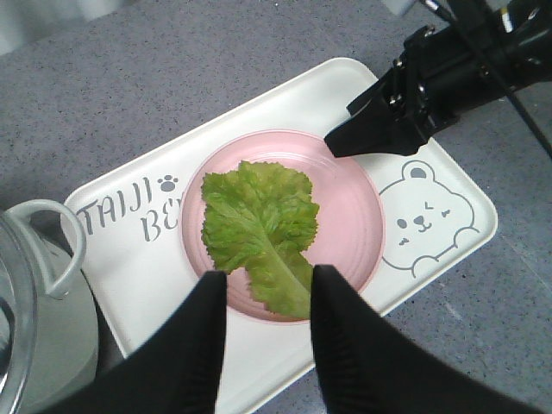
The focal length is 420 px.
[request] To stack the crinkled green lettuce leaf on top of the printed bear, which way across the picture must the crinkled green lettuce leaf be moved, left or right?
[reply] Right
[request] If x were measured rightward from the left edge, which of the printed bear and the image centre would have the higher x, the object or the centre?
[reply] The object
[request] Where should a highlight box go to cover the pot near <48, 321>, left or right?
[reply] Left
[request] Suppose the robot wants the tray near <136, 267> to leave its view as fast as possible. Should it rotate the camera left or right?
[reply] Right
